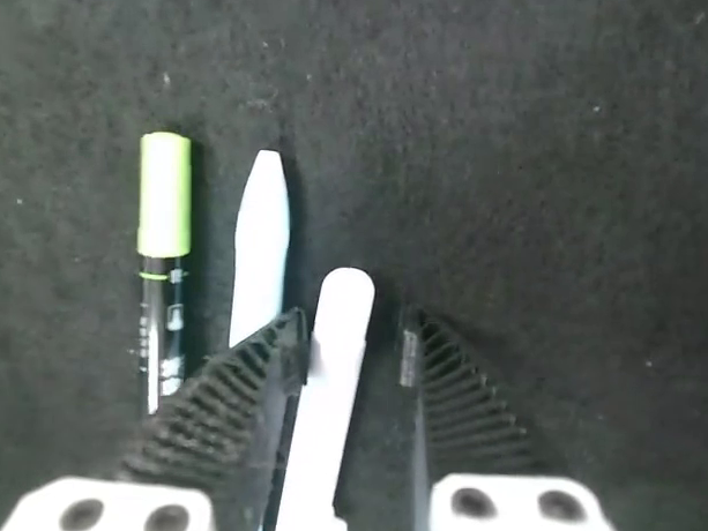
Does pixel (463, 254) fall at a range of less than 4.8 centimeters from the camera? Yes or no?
No.
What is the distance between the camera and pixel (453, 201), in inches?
4.4 inches.
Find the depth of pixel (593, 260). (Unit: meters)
0.112 meters.
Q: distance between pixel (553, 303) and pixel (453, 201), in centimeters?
3.1 centimeters.
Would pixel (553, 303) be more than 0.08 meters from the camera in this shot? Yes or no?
Yes.
